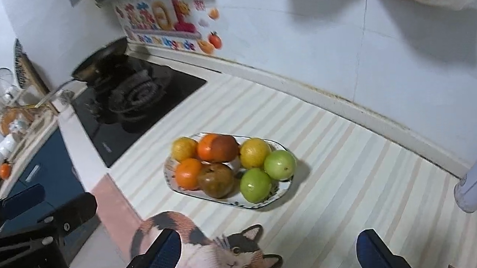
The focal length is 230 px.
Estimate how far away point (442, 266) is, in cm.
31.4
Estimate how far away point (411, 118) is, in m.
0.421
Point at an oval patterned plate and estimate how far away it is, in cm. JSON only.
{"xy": [234, 199], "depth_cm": 43.2}
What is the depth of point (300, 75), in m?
0.546
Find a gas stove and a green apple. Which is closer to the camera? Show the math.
Gas stove: at (134, 93), depth ≈ 68.4 cm
Green apple: at (280, 163), depth ≈ 40.0 cm
Depths: 40.0 < 68.4
Answer: green apple
